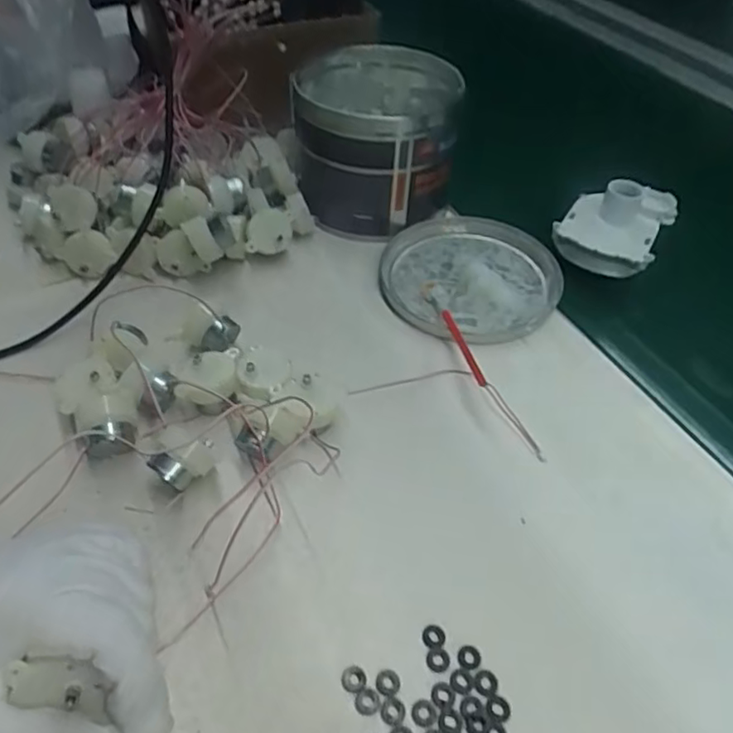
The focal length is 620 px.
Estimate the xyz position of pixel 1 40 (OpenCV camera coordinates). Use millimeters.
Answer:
(-310, -276, 522)

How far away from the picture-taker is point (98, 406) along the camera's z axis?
33.9 centimetres

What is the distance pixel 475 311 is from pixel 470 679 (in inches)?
9.62

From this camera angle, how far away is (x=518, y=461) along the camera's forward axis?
35.8 cm

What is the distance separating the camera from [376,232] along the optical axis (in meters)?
0.494

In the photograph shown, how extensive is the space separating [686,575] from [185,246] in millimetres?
361

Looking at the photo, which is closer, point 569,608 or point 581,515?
point 569,608

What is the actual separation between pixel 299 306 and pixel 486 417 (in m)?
0.150

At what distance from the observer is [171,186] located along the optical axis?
0.445 meters

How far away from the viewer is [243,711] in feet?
0.872

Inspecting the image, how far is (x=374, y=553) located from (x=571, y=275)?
274 millimetres

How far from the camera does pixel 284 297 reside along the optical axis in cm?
43.7

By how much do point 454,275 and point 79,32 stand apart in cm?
38.8

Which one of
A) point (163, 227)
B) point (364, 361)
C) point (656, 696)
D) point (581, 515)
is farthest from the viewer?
point (163, 227)

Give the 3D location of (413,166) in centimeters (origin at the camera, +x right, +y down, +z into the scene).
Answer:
(3.4, -14.4, 44.5)

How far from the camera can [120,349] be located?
36.2 centimetres

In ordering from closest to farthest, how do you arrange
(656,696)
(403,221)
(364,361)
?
(656,696) → (364,361) → (403,221)

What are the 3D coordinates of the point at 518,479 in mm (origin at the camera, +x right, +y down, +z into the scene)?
(85, 63, 350)

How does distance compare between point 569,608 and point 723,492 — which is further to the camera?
point 723,492

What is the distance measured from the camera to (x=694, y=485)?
343mm

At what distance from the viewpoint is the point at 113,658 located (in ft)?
0.739

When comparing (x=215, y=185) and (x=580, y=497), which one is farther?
(x=215, y=185)

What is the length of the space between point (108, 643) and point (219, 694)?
67 millimetres
